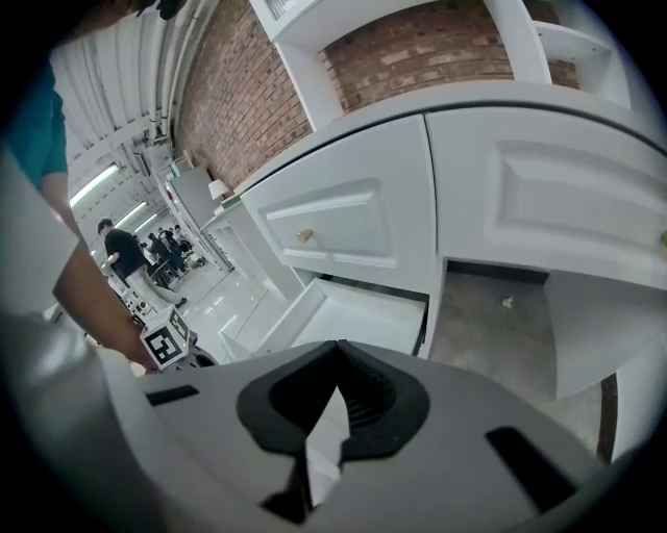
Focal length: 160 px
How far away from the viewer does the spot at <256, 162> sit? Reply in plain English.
From the viewpoint of this photo, the spot at <256, 162> is 1.128m away.
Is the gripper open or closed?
Mostly closed, with a small gap
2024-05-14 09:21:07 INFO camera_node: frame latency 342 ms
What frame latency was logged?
The logged frame latency was 342 ms.
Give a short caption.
Gripper facing a white desk with drawers
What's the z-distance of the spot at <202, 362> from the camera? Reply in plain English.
The spot at <202, 362> has a depth from the camera of 0.233m.
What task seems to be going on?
Opening or closing a drawer
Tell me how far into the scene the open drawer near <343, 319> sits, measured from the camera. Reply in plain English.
The distance between the lens and the open drawer near <343, 319> is 0.461m.
